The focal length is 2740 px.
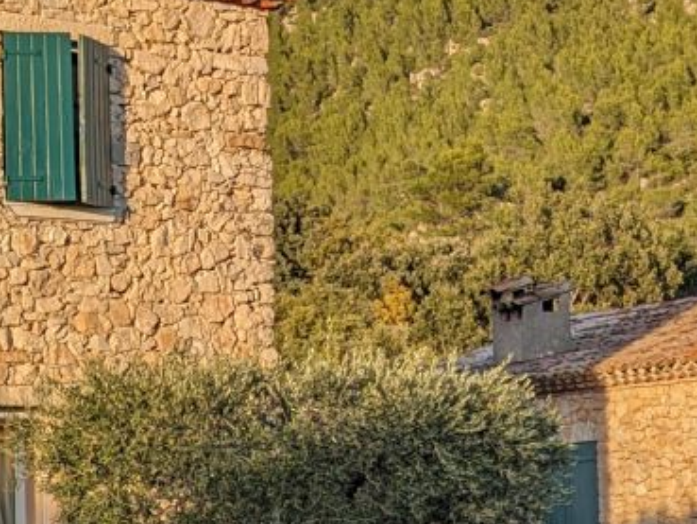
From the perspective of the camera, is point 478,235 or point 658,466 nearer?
point 658,466

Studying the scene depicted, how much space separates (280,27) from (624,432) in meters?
33.8

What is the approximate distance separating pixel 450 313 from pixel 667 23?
50.9 feet

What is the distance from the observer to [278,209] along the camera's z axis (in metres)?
44.6

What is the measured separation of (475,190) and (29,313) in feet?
102

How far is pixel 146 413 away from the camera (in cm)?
1556

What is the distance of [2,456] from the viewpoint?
1663 cm

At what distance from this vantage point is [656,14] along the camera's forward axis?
5564 cm

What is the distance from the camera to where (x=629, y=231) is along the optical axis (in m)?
43.2

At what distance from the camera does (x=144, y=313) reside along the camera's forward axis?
55.8ft

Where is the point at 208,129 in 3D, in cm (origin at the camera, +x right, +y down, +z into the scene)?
(-88, -84, 1747)

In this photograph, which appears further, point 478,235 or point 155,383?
point 478,235

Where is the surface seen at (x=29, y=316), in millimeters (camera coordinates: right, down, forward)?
(-1893, 327, 16486)

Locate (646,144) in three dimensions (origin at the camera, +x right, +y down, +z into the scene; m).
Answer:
(5.40, -2.12, 49.44)

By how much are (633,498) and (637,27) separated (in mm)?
29840

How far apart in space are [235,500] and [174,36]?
11.0ft

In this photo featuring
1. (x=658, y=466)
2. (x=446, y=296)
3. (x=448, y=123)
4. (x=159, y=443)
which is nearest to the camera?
(x=159, y=443)

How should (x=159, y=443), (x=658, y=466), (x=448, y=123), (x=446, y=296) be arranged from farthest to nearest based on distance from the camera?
(x=448, y=123)
(x=446, y=296)
(x=658, y=466)
(x=159, y=443)

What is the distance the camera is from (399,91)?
2105 inches

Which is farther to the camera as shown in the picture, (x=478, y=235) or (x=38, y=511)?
(x=478, y=235)

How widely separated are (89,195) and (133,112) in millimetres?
733

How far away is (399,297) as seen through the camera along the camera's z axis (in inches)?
1584

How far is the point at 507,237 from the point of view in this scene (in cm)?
4356
